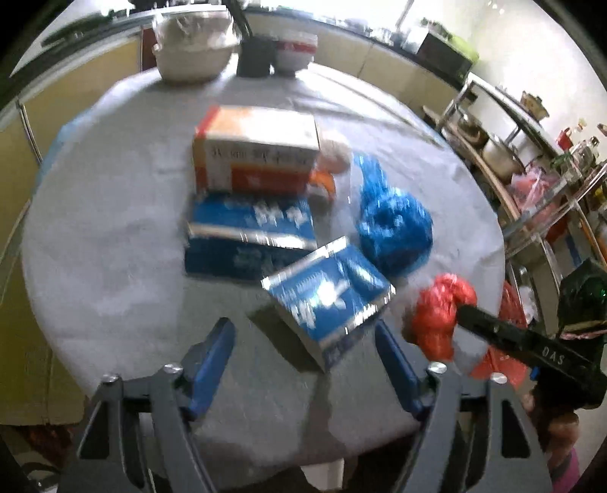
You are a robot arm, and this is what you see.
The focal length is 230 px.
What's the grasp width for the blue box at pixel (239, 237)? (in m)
0.061 m
